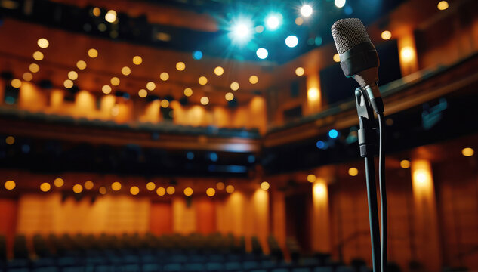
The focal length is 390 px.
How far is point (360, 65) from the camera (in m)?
1.33
